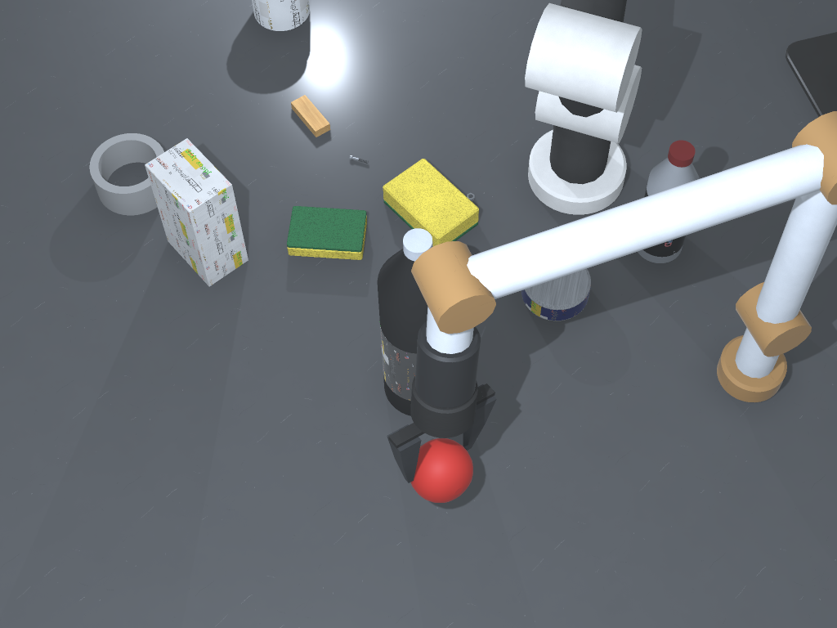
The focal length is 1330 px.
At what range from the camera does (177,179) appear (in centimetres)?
157.4

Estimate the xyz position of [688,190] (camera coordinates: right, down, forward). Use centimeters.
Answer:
(25.0, -11.4, 123.4)

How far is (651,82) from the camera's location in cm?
185.7

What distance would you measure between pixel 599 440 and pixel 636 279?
234mm

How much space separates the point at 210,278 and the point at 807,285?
0.727 meters

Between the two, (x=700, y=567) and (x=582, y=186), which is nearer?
(x=700, y=567)

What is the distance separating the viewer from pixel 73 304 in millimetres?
1679

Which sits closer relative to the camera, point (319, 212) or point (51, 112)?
point (319, 212)

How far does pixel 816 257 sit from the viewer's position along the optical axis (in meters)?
1.356

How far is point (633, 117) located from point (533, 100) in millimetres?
140

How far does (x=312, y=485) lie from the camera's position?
154.8cm

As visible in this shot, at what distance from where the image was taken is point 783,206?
1.746m

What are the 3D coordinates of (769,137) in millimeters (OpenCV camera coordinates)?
(476, -239, 1805)

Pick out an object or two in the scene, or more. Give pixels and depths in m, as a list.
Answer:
- box (198, 211): 1.561 m
- block (311, 115): 1.816 m

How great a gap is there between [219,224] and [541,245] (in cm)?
51.8

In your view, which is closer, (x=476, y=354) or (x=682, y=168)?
(x=476, y=354)

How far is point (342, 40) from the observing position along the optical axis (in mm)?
1903

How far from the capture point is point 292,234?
5.579 ft
